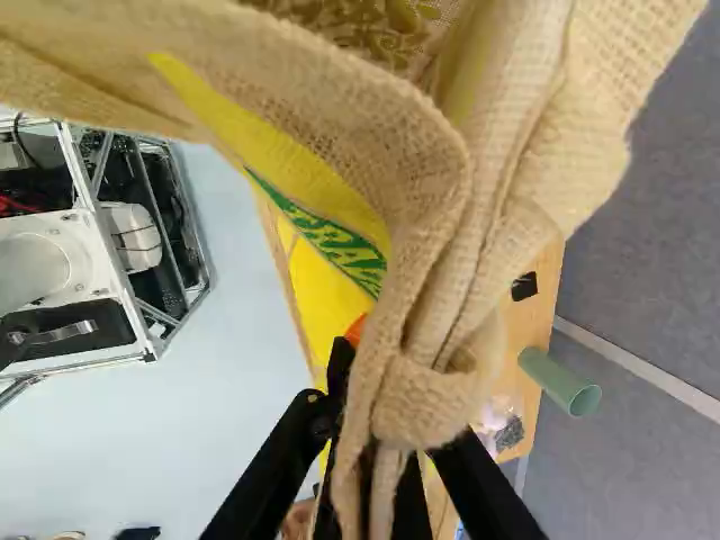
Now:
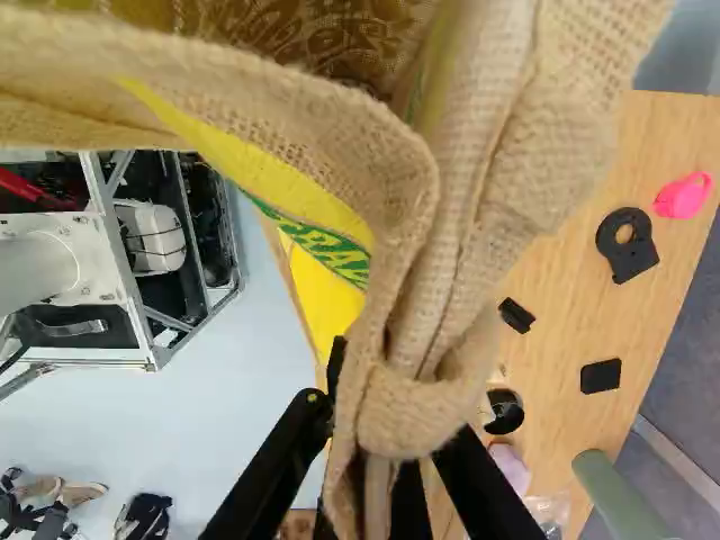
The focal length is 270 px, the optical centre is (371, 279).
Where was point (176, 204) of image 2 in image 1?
[146, 203]
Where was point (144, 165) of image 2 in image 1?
[113, 167]
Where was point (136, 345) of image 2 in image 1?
[130, 339]
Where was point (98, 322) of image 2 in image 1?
[85, 323]
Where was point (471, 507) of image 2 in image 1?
on the gripper
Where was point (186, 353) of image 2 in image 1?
[157, 366]
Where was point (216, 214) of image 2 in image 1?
[178, 215]
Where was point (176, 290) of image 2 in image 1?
[152, 289]
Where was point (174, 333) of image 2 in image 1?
[163, 327]
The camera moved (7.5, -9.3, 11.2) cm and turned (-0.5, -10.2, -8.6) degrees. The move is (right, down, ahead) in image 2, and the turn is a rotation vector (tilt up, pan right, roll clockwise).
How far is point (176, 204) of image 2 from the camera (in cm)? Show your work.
Match in image 1: (146, 203)
Lens distortion: small
Corrected for the turn = (146, 203) rotated by (0.5, 10.2, 8.6) degrees = (229, 183)
Parallax in x = 229 − 176 = 53 px
Pixels from centre = 229 − 371 = -142 px
Depth = (focal length × move right − pixels from centre × move ahead) ÷ parallax = (270 × 7.5 − (-142) × 11.2) ÷ 53 = (2025 − (-1590.4)) ÷ 53 = 3615.4 ÷ 53 = 68.2 cm
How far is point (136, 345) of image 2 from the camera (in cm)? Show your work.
Match in image 1: (130, 339)
Lens distortion: small
Corrected for the turn = (130, 339) rotated by (0.5, 10.2, 8.6) degrees = (200, 300)
Parallax in x = 200 − 136 = 64 px
Pixels from centre = 200 − 371 = -171 px
Depth = (focal length × move right − pixels from centre × move ahead) ÷ parallax = (270 × 7.5 − (-171) × 11.2) ÷ 64 = (2025 − (-1915.2)) ÷ 64 = 3940.2 ÷ 64 = 61.6 cm
